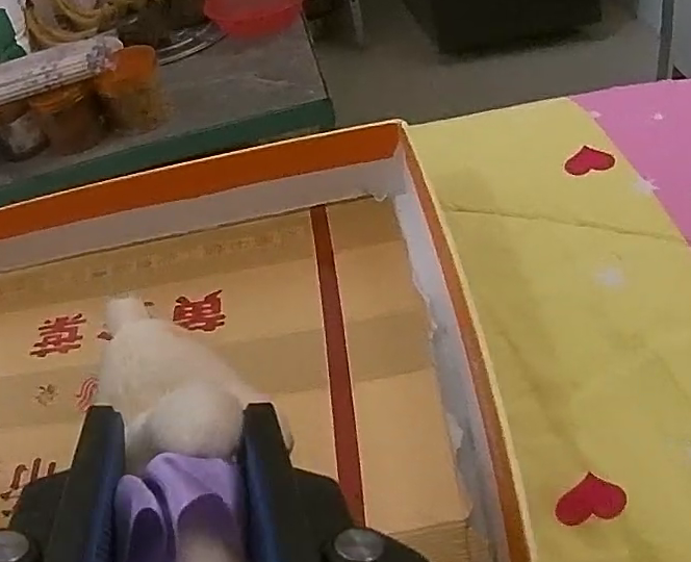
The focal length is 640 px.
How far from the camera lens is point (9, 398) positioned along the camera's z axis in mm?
204

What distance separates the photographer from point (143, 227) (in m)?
0.246

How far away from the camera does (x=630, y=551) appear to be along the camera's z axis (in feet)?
0.488

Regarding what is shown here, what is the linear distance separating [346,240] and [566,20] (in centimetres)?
184.0

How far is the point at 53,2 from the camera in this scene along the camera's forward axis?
111.8 centimetres

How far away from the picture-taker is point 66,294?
23.8 centimetres

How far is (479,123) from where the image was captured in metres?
0.278

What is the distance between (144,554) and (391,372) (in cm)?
11.2

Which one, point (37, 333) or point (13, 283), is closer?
point (37, 333)

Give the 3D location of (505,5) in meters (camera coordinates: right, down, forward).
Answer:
(0.500, -0.772, 1.701)

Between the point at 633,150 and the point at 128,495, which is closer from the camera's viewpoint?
the point at 128,495

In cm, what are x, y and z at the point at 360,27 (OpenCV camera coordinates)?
(7.4, -77.2, 187.3)

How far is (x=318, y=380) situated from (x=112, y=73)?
74.5 centimetres

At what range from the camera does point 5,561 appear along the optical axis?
2.68 inches

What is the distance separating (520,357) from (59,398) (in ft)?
0.505

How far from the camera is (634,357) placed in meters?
0.189

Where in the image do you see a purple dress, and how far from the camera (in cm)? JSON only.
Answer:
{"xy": [194, 492], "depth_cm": 9.4}

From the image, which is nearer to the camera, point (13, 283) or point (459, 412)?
point (459, 412)
